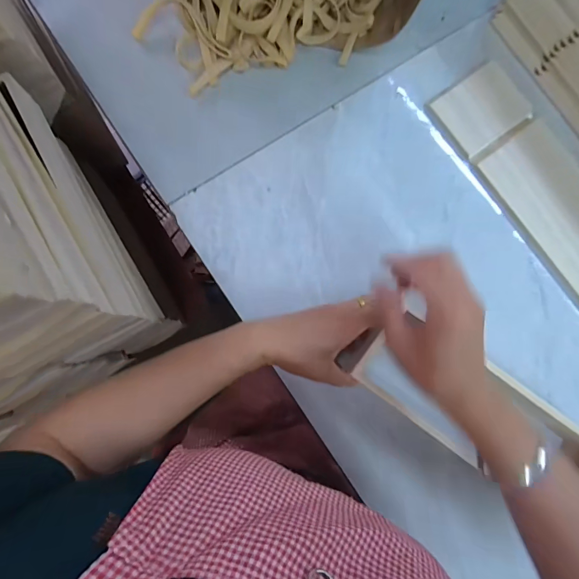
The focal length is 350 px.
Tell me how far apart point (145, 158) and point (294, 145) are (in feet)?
0.609

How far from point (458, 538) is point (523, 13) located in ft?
2.130

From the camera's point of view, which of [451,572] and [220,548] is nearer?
[220,548]

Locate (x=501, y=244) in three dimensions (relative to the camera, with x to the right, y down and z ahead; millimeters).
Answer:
(273, -58, 452)

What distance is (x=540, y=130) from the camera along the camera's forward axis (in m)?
0.466

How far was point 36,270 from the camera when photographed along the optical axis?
0.214 m

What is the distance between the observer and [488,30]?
18.90 inches

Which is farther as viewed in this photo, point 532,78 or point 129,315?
point 532,78

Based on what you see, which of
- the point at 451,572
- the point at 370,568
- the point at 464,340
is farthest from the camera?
the point at 451,572

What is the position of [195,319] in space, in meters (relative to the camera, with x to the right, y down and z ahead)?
(-0.172, 0.054, 0.640)

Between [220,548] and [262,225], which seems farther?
[262,225]

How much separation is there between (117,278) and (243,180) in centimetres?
19.0

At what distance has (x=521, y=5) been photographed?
0.443 metres

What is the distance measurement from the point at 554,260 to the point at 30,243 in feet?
1.828

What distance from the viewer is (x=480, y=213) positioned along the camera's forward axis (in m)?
0.453

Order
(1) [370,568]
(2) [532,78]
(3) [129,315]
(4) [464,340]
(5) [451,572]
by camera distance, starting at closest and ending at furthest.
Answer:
(1) [370,568], (4) [464,340], (3) [129,315], (5) [451,572], (2) [532,78]

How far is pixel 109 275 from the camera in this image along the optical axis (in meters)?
0.346

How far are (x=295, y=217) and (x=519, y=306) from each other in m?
0.308

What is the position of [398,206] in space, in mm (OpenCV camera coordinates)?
(139, -107, 451)

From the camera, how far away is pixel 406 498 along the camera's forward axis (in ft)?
1.365

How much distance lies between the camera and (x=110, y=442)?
293mm

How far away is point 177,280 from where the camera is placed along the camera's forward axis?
63.7cm

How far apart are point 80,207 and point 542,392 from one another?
1.928 ft
